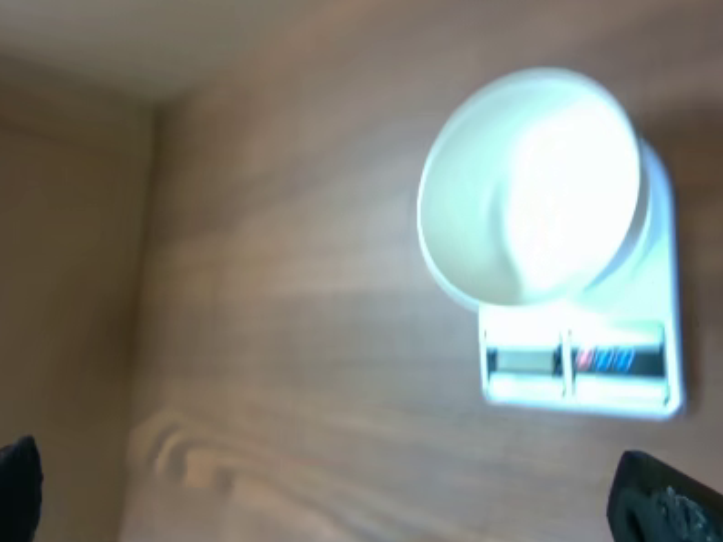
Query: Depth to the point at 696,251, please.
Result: 0.427 m
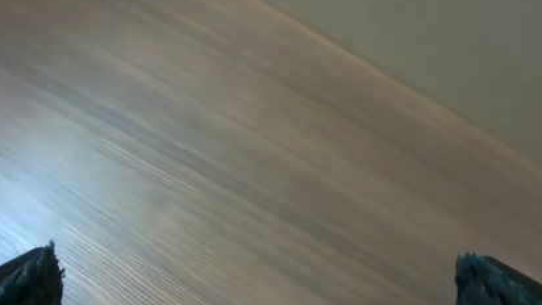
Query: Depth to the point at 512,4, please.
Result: 0.389 m
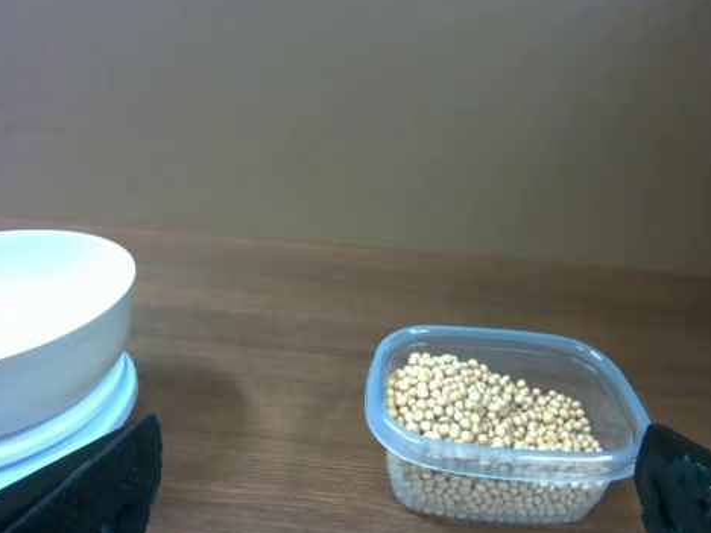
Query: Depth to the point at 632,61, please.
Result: 0.516 m
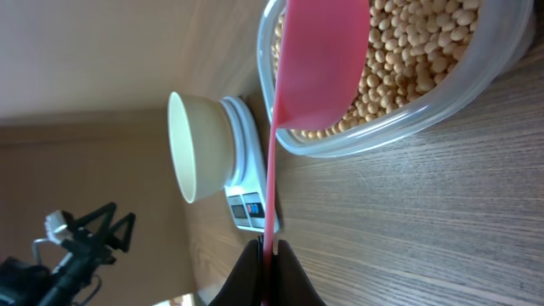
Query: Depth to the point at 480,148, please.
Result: 0.157 m
